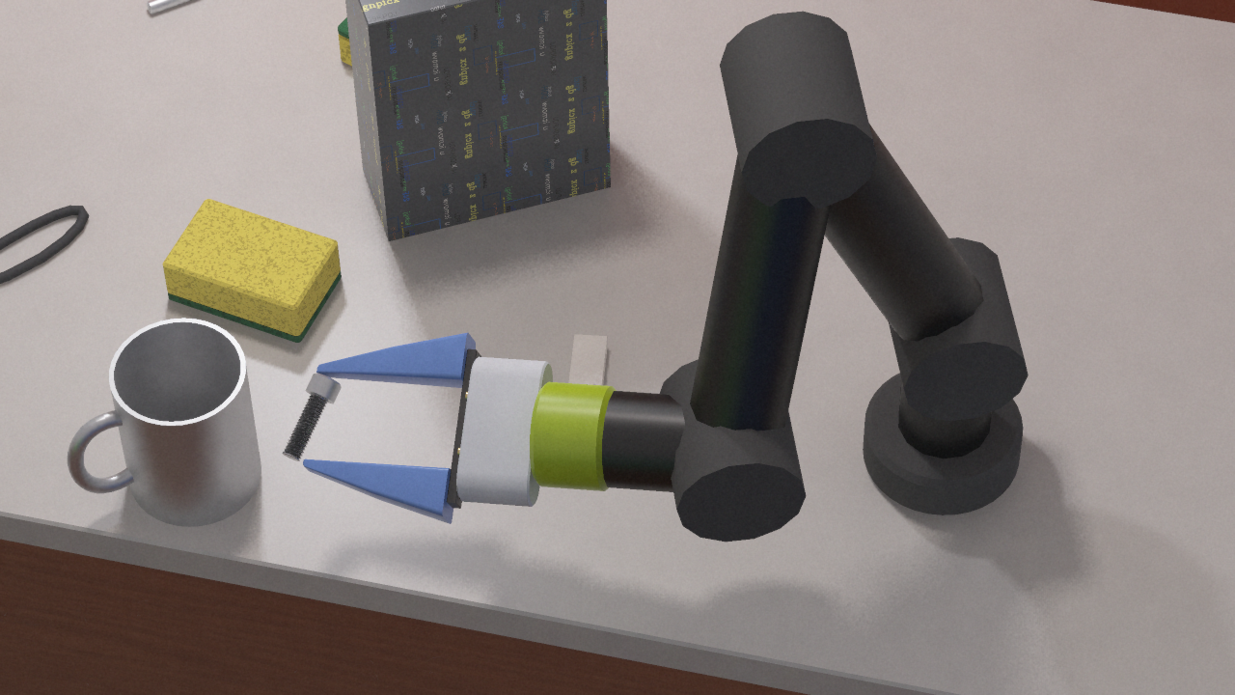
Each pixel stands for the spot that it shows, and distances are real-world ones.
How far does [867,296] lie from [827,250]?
0.153 ft

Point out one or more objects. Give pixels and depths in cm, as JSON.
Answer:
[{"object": "sponge", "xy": [252, 270], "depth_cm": 226.9}, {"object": "bolt", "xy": [310, 416], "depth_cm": 209.8}]

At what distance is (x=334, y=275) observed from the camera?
7.536 feet

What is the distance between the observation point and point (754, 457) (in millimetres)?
1999

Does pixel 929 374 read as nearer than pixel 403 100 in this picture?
Yes

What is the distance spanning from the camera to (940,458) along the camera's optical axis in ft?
7.119

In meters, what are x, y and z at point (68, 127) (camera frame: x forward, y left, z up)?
(2.398, 0.372, 0.149)

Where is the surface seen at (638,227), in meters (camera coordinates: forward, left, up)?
(2.336, -0.014, 0.079)

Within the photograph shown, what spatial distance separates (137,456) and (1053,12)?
0.731 meters

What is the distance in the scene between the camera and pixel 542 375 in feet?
6.786

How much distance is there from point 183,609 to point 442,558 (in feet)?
3.226

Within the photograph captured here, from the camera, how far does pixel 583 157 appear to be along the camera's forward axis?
7.631ft

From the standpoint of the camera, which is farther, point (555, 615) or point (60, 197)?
point (60, 197)

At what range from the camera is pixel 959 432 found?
2.152 metres

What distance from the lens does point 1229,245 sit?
7.610 ft

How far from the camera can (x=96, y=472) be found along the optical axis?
221.5cm

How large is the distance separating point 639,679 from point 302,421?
1.011 m

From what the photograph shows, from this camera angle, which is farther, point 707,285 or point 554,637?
point 707,285
